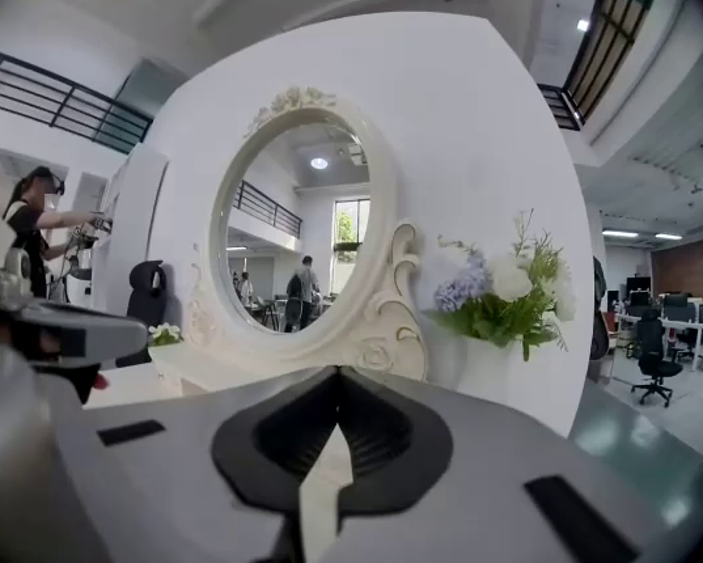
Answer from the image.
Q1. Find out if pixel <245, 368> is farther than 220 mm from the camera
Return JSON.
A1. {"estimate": true}

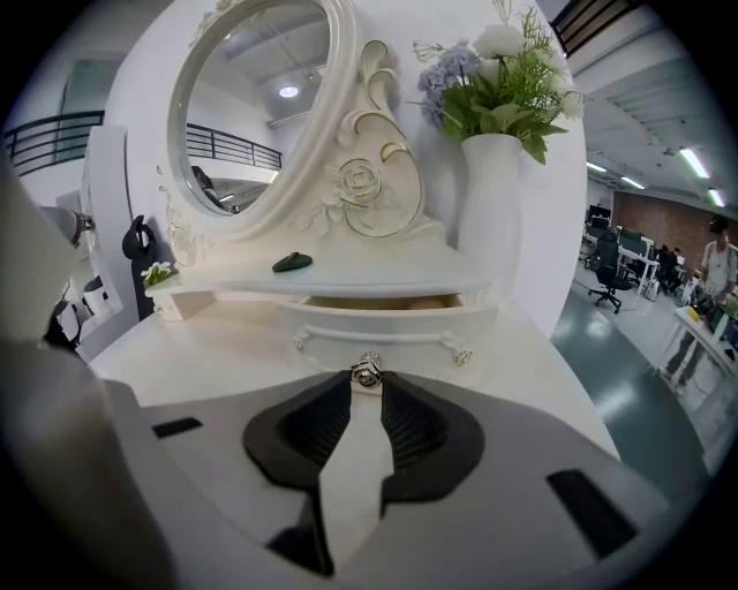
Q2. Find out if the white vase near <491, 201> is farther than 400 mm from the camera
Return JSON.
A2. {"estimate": false}

